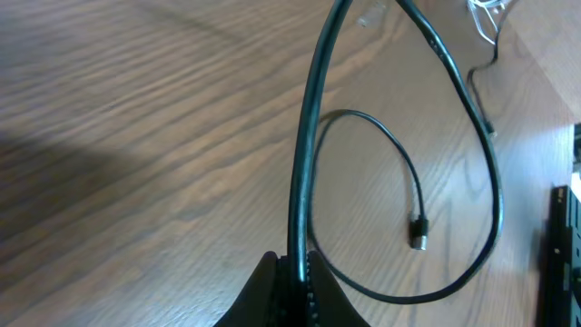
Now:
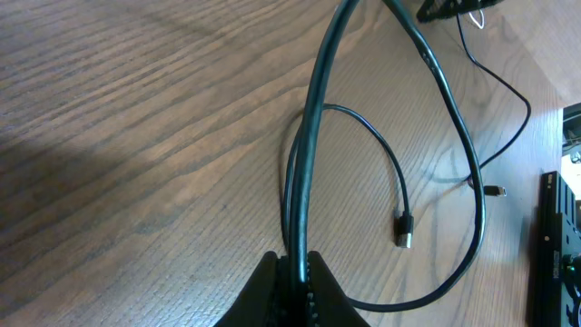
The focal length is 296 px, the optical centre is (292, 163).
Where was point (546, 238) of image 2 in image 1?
[556, 250]
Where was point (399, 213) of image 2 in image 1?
[415, 217]
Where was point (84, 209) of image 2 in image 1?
[132, 194]
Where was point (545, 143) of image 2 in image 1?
[556, 158]
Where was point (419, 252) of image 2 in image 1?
[433, 254]
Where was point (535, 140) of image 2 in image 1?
[546, 154]
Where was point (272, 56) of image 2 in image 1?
[300, 63]
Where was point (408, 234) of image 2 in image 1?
[423, 237]
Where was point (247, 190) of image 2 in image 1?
[275, 186]
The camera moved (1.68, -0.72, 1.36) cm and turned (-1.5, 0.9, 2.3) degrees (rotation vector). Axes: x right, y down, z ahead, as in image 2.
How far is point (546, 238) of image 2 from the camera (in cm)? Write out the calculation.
Same point in image 1: (556, 250)
Lens distortion: small
Without the rotation = (556, 250) rotated by (1.5, -0.9, -2.3) degrees = (549, 230)
Parallax in y = 230 - 238 = -8 px, too small to triangulate
Depth ≈ 42.4 cm
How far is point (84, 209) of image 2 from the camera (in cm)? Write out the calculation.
Same point in image 1: (132, 194)
Lens distortion: small
Without the rotation = (132, 194) rotated by (1.5, -0.9, -2.3) degrees = (128, 193)
Parallax in x = 128 - 84 = 44 px
Pixels from centre = 128 - 292 = -164 px
Depth = (focal length · move right - pixels from centre · move ahead) / parallax = (296 · 1.68 - (-164) · 1.36) / 44 = (497.28 - (-223.04)) / 44 = 720.32 / 44 = 16.4 cm
